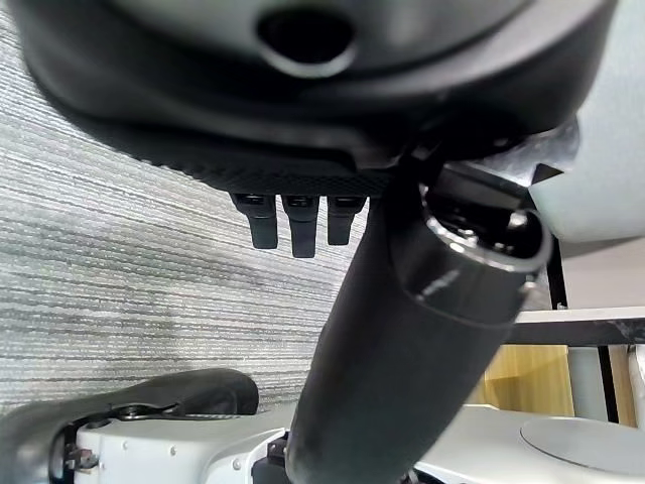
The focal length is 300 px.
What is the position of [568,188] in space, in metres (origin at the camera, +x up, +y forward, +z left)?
(0.122, 0.561, -0.425)

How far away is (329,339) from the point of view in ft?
0.257

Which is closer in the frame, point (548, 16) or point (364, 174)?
point (548, 16)

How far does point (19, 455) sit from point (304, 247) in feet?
0.643

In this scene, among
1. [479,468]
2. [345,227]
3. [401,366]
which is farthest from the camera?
[345,227]

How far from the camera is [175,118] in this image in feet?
0.161

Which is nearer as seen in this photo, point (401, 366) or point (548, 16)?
point (548, 16)

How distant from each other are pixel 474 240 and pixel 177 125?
57 mm

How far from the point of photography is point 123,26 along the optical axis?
0.039 metres

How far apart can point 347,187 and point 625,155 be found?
62.4cm

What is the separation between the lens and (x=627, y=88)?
1.399ft

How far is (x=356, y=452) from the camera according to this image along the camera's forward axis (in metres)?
0.080

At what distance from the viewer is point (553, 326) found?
1.012 ft

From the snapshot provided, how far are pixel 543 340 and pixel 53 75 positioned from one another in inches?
15.19

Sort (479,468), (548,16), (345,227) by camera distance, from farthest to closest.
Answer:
(345,227) > (479,468) > (548,16)

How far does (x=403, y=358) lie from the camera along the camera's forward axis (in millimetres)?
64

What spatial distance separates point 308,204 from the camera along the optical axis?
4.71 inches

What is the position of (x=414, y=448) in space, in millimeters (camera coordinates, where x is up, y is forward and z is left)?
(-49, 77, -20)

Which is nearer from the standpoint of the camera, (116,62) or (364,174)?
(116,62)

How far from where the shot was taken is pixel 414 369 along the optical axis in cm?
6.4

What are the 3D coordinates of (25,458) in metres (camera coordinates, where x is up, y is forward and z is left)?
(-0.113, 0.164, 0.173)

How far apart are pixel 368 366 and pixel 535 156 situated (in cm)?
5.4

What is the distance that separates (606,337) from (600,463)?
22.9 cm
